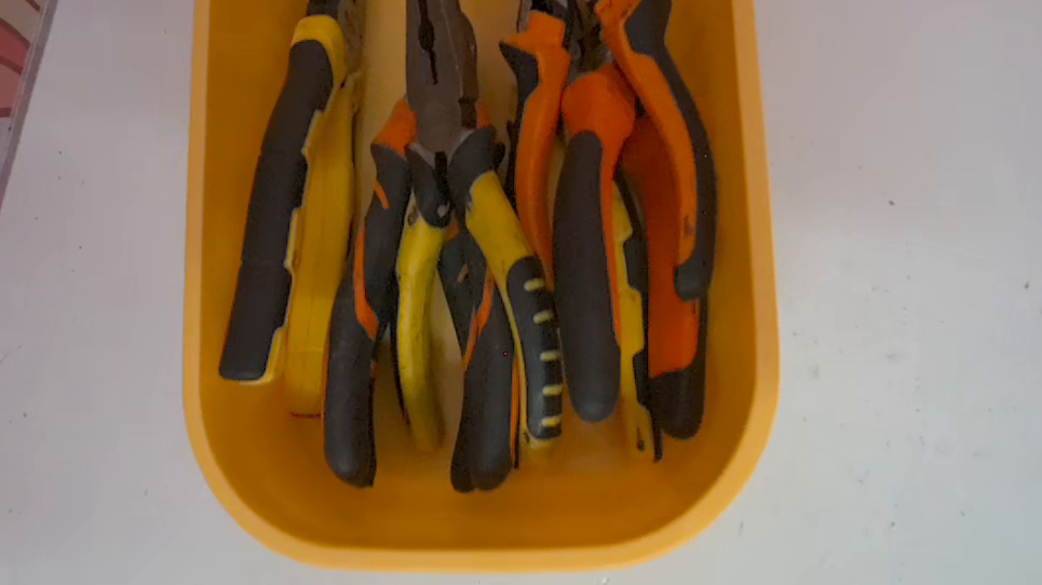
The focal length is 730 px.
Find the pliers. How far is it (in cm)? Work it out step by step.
Location: (592, 63)
Edges: (518, 122), (695, 108)
Apparent size = sqrt((695 - 518)^2 + (122 - 108)^2) = 178 px
Actual size ≈ 5.4 cm
Distance = focal length * actual size / apparent size = 730 * 5.4 / 178 = 22.1 cm
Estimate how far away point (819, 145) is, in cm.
25.0
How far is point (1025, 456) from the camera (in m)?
0.226
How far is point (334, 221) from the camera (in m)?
0.263
